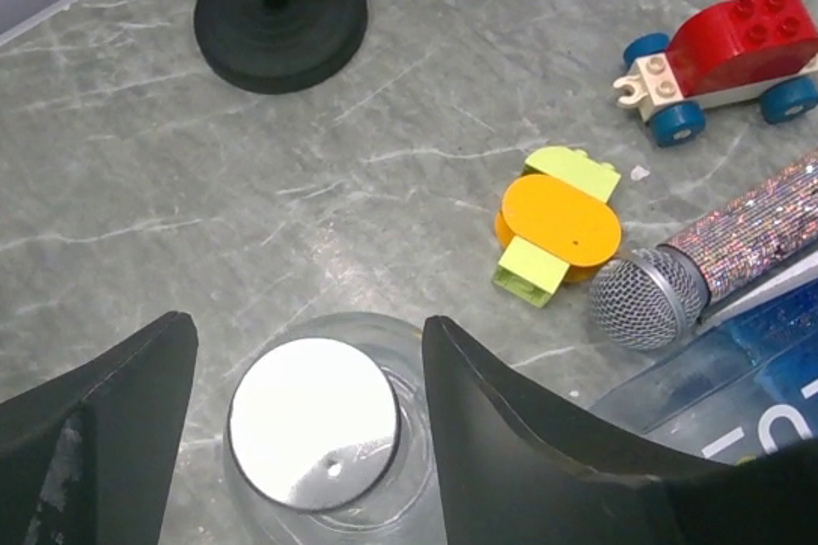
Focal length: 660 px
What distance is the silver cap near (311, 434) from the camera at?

Roughly 121 mm.

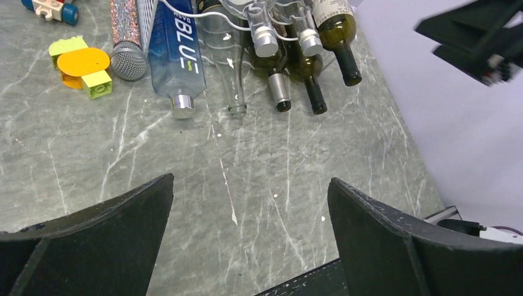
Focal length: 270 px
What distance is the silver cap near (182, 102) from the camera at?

Roughly 382 mm.

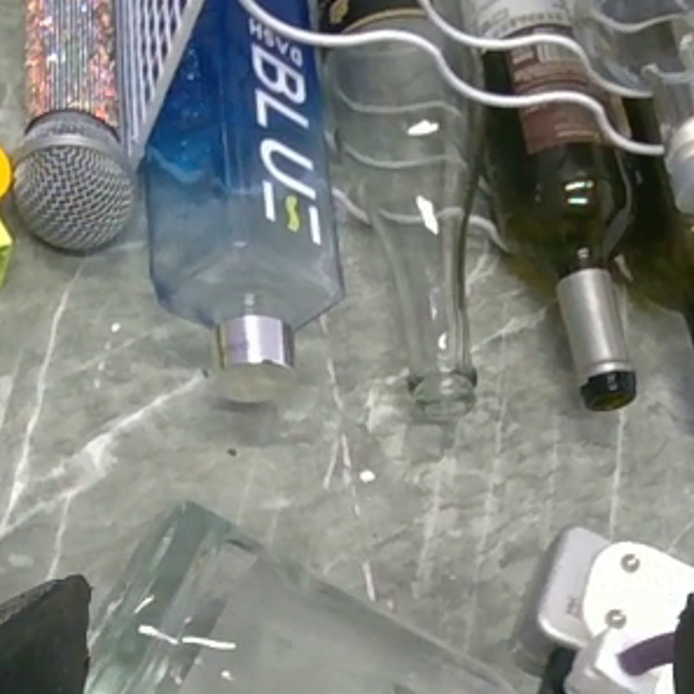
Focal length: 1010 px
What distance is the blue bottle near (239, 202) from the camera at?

Roughly 390 mm.

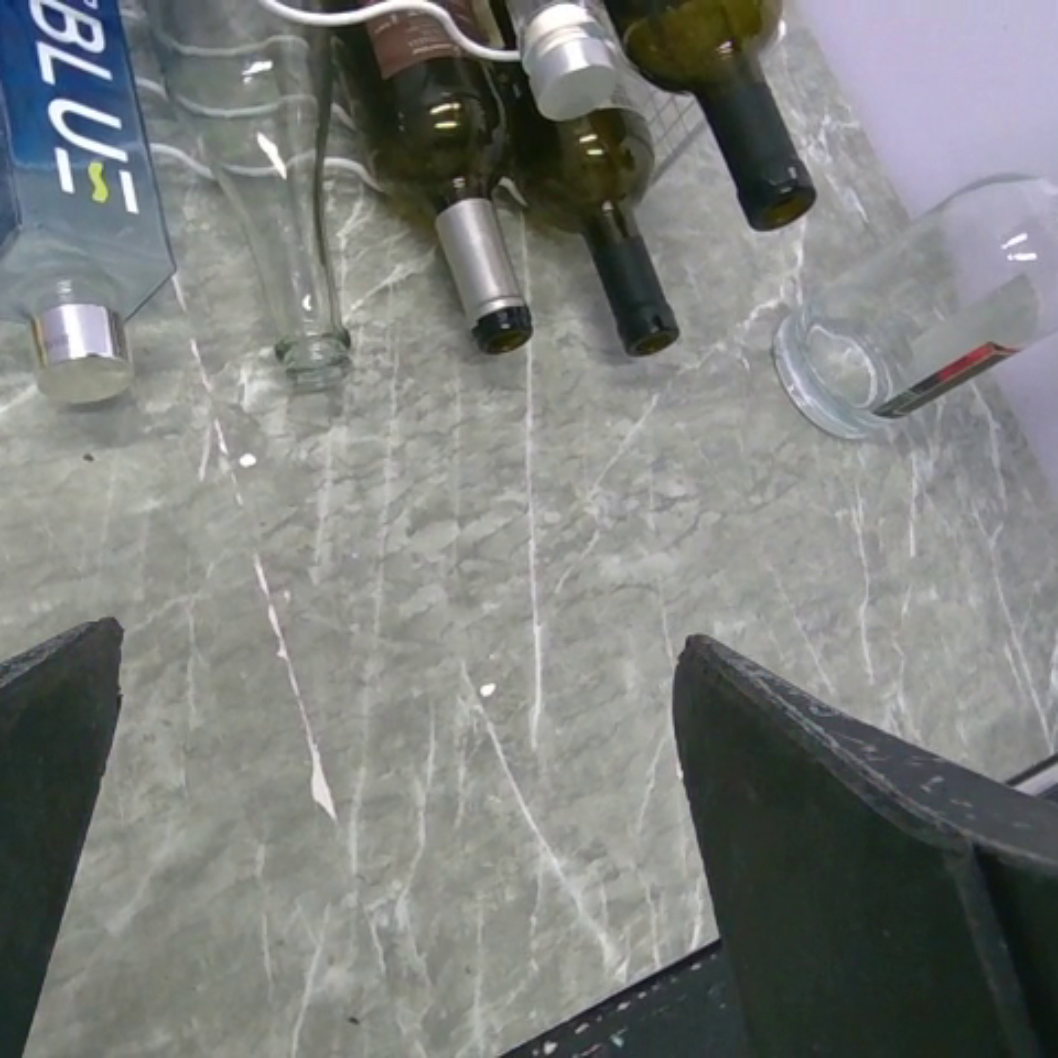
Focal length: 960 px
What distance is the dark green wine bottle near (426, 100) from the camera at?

Roughly 442 mm.

